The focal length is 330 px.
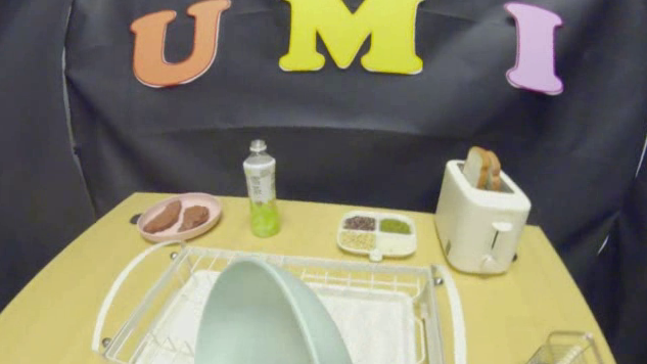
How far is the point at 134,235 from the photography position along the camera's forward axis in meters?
0.681

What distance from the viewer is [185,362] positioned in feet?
1.141

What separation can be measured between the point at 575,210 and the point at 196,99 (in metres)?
1.140

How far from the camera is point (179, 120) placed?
836mm

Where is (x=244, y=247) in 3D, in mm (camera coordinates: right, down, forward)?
(-159, 145, 634)

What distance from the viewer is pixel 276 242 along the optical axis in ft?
2.146

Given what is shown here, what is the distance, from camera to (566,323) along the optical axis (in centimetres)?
39.4

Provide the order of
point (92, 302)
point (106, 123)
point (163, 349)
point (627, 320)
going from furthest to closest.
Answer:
1. point (106, 123)
2. point (627, 320)
3. point (92, 302)
4. point (163, 349)

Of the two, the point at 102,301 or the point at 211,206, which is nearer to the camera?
the point at 102,301

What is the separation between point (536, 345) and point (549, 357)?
141mm

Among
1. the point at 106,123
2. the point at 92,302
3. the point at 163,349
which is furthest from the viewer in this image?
the point at 106,123

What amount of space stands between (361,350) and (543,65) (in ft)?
2.856

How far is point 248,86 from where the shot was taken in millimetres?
797

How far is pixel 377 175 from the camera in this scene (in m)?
0.848

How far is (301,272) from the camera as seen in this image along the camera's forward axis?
54.4cm

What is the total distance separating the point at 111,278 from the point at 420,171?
0.768 m

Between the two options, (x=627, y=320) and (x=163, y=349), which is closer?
(x=163, y=349)

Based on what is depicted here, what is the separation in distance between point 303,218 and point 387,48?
0.518m

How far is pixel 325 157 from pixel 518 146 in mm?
515

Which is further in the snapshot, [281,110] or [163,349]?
[281,110]

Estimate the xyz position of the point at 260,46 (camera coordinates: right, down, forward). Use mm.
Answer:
(-162, -403, 758)

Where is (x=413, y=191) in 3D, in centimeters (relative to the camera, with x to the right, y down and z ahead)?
(23.5, 2.4, 85.0)

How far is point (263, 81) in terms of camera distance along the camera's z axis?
0.791 metres
